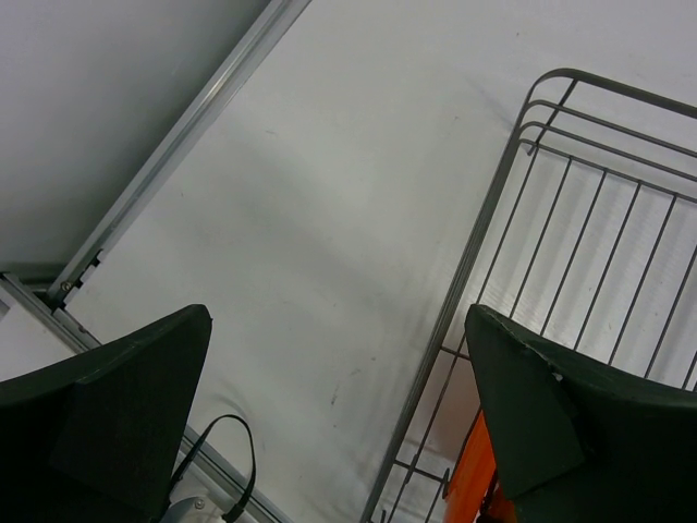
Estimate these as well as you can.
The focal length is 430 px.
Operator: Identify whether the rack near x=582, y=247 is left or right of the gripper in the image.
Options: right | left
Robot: right
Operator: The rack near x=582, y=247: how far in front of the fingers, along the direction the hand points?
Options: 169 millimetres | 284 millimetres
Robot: 169 millimetres
